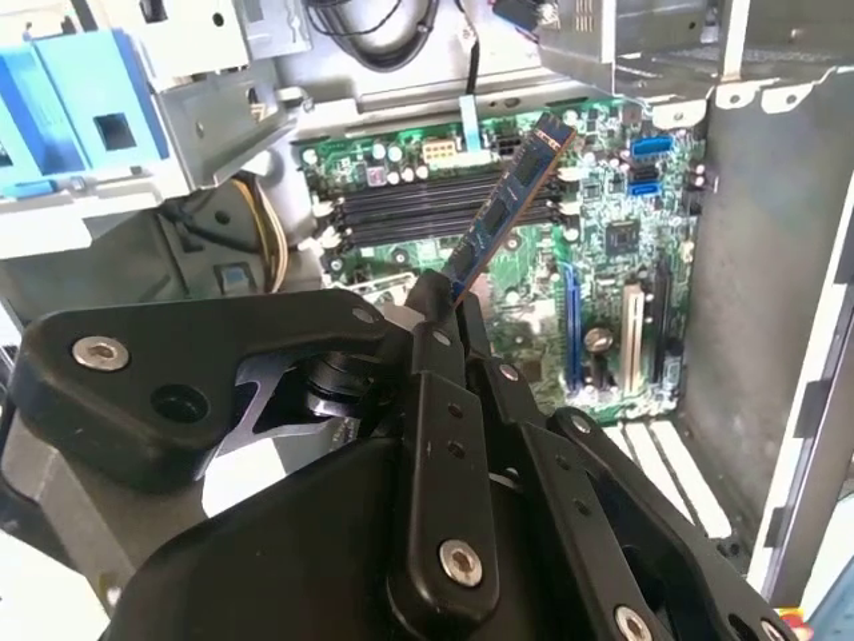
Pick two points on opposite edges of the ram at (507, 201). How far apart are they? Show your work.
Physical size: about 5.3 cm
Opposite edges: (452, 285), (561, 122)
Size in the image = sqrt((561 - 452)^2 + (285 - 122)^2) = 196 px
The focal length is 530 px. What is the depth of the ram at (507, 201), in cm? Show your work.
Depth = focal length * physical size / size in the image = 530 * 5.3 / 196 = 14.3 cm
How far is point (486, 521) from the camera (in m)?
0.071
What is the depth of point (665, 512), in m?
0.096
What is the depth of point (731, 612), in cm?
7.7
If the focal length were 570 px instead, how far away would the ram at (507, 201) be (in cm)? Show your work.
Depth = focal length * physical size / size in the image = 570 * 5.3 / 196 = 15.4 cm
